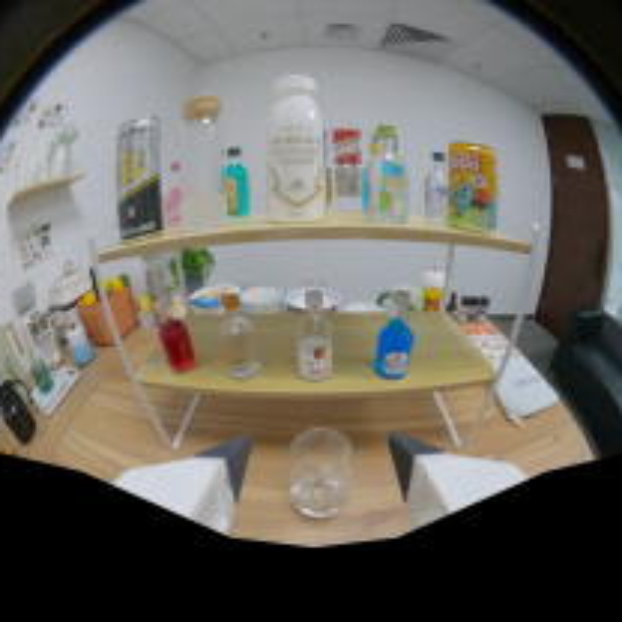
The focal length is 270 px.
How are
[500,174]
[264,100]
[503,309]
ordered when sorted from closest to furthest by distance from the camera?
[264,100] → [500,174] → [503,309]

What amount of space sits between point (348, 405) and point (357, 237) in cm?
34.7

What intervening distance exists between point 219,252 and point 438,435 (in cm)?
207.3

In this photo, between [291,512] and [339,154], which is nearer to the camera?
[291,512]

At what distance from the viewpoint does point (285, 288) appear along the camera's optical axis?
217.5 cm

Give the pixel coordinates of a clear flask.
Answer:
(315, 345)

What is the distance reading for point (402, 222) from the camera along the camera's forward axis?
21.7 cm

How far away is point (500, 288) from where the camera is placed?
6.886 feet

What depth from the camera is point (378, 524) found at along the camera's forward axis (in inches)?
9.51

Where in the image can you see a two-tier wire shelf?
[324, 234]

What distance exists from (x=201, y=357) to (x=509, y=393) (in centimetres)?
57.2

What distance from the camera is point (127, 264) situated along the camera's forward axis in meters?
1.128

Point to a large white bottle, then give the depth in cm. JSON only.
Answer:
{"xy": [297, 151], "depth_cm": 18.6}

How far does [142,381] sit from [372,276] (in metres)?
2.004

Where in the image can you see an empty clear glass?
(321, 470)

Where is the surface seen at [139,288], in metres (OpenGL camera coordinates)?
(-0.529, 0.070, -0.677)

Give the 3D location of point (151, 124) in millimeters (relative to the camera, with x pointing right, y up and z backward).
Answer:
(-169, 197, -177)

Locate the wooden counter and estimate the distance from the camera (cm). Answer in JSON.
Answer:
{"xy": [121, 426], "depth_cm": 37.2}

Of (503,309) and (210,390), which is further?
(503,309)

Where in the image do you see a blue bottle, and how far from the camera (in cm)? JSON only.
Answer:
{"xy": [393, 345], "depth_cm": 26.5}

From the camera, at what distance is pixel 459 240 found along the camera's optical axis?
0.197 meters

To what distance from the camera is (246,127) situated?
1.613 meters

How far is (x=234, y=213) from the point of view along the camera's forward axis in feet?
1.033
